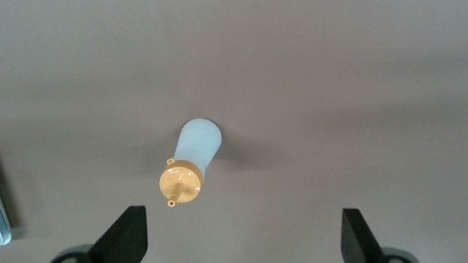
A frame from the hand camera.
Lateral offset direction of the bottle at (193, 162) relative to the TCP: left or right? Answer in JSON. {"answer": "left"}
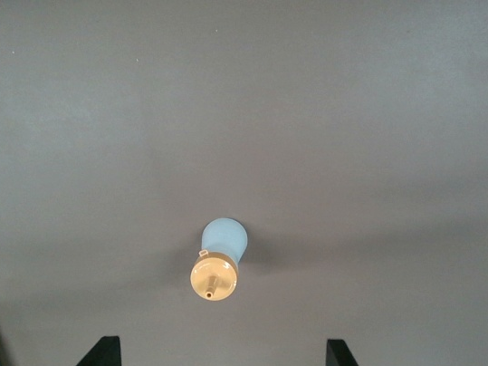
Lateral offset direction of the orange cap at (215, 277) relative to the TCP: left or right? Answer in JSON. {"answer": "left"}
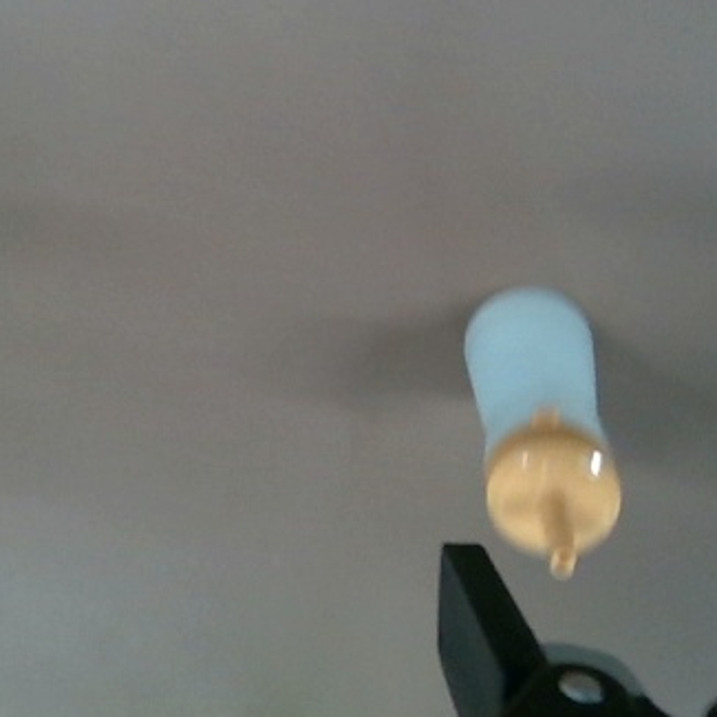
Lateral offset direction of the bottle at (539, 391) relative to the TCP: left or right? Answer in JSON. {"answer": "right"}
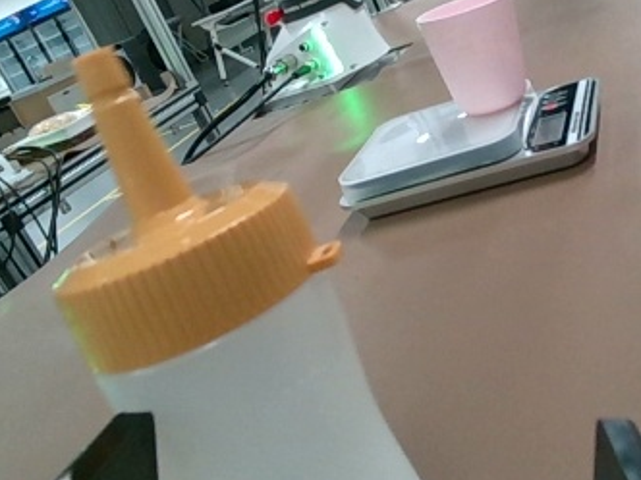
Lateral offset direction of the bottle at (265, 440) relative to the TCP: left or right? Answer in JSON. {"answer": "left"}
